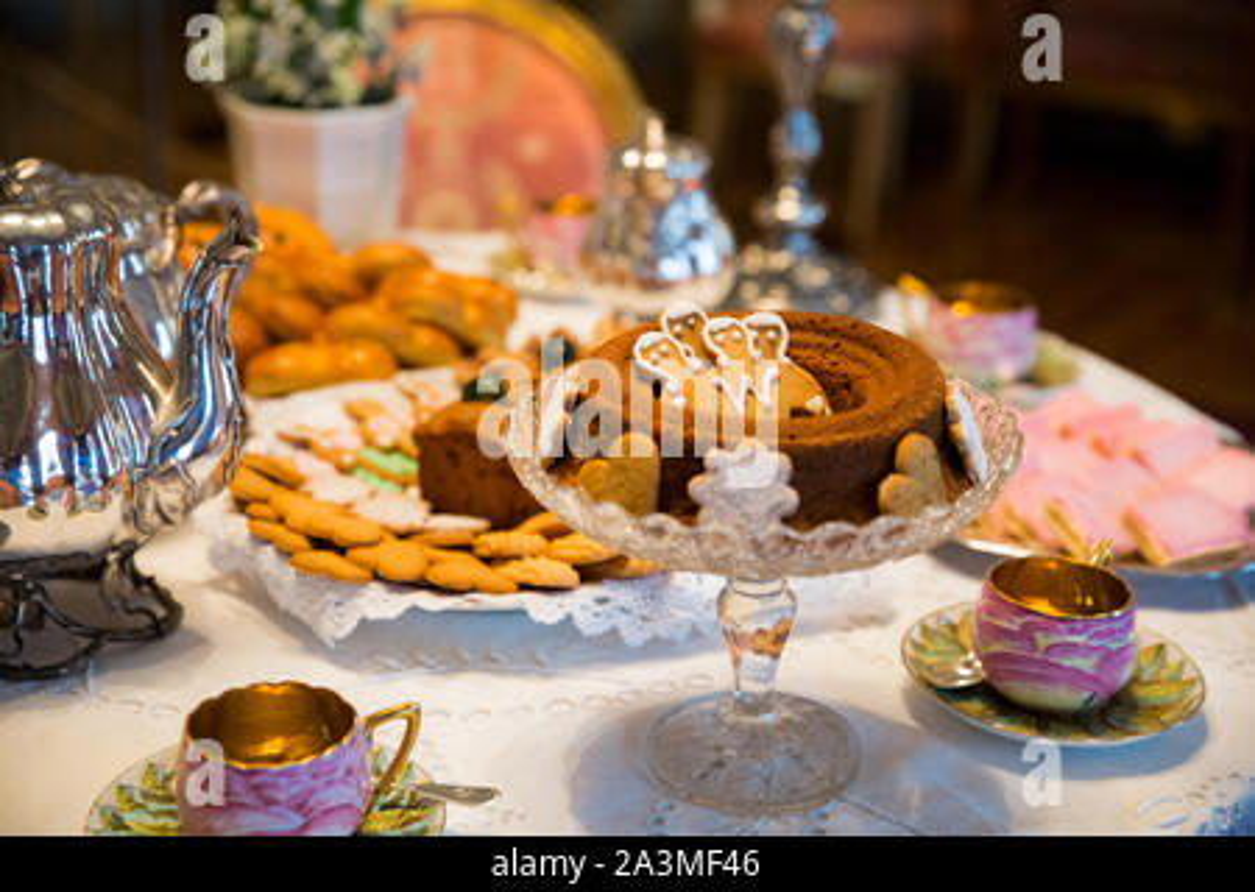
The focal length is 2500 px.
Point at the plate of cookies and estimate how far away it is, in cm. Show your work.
Pixel: (391, 514)
Opposite edges: (235, 480), (659, 570)
Size in pixels = sqrt((659 - 235)**2 + (570 - 480)**2) = 433 px
Physical size ~ 21.7 cm
Depth = focal length * physical size / size in pixels = 2500 * 21.7 / 433 = 125.3 cm
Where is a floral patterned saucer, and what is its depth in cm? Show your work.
Pixel: (160, 804)
Opposite edges: (96, 801), (442, 804)
Size in pixels = sqrt((442 - 96)**2 + (804 - 801)**2) = 346 px
Physical size ~ 14.5 cm
Depth = focal length * physical size / size in pixels = 2500 * 14.5 / 346 = 104.8 cm
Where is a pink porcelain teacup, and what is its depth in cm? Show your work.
Pixel: (283, 762)
Opposite edges: (177, 776), (411, 745)
Size in pixels = sqrt((411 - 177)**2 + (776 - 745)**2) = 236 px
Physical size ~ 9.5 cm
Depth = focal length * physical size / size in pixels = 2500 * 9.5 / 236 = 100.6 cm
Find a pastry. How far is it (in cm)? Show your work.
Pixel: (812, 441)
Opposite edges: (587, 400), (944, 416)
Size in pixels = sqrt((944 - 587)**2 + (416 - 400)**2) = 357 px
Physical size ~ 15.4 cm
Depth = focal length * physical size / size in pixels = 2500 * 15.4 / 357 = 107.8 cm
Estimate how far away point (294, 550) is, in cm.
121.5
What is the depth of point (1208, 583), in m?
1.300
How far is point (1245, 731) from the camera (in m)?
1.157
